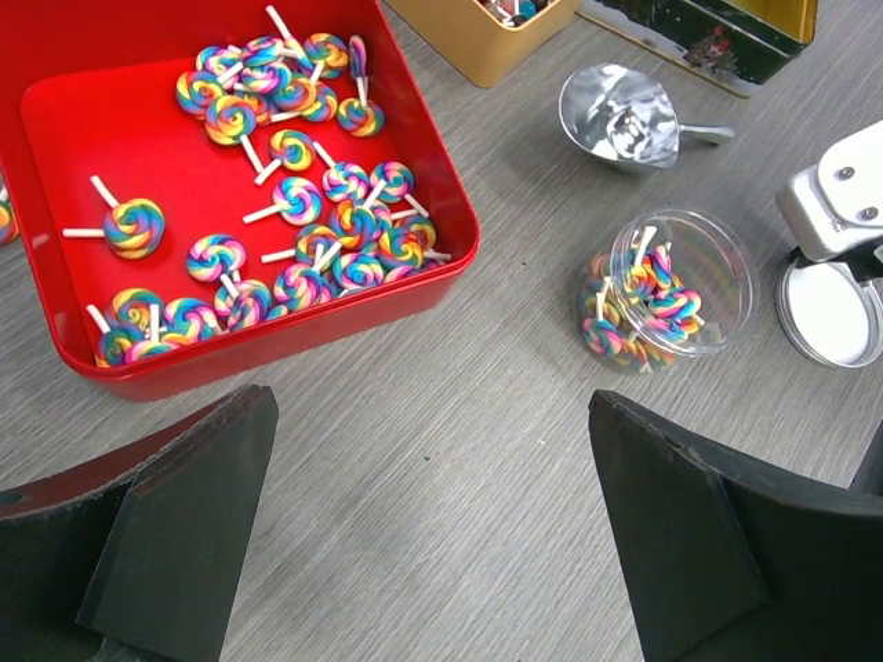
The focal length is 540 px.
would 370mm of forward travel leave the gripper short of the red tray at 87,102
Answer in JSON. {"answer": false}
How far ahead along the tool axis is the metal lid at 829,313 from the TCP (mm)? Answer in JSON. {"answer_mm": 170}
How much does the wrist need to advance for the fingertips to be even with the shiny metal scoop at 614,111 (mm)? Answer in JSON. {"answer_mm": 236}
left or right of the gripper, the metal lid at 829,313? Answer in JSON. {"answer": "right"}
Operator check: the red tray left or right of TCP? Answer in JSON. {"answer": "left"}
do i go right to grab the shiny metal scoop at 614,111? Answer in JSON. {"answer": true}
